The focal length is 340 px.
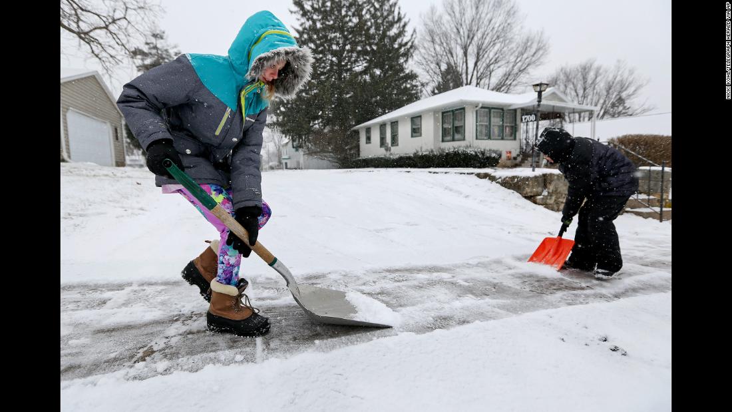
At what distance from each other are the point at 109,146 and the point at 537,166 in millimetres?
22095

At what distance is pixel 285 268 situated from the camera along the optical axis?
213 cm

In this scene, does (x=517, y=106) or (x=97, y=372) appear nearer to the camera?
(x=97, y=372)

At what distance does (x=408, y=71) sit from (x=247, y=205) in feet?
88.4

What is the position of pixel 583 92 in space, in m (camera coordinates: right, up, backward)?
(23.17, 12.03, -36.12)

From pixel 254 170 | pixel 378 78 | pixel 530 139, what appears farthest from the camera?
pixel 378 78

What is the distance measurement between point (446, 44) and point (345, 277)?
30916 millimetres

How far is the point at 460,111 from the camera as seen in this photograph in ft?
53.6

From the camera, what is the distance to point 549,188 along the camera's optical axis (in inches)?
354

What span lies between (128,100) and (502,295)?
103 inches

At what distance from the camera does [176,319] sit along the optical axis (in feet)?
6.72

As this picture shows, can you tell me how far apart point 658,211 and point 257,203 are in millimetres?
10453

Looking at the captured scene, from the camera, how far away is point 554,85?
1387 inches

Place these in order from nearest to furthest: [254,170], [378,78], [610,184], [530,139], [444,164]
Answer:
1. [254,170]
2. [610,184]
3. [444,164]
4. [530,139]
5. [378,78]

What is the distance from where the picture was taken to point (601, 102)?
35312mm

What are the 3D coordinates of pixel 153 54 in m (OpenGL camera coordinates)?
(-9.17, 6.54, -14.65)

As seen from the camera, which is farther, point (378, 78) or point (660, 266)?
point (378, 78)

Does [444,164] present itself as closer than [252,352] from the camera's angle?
No

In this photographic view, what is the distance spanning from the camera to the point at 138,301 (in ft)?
7.59

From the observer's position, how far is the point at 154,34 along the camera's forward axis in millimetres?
13961

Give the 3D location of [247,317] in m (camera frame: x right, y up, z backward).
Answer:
(-0.65, -0.62, -1.88)

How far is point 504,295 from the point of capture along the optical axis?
2551 millimetres

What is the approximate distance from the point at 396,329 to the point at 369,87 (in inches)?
938
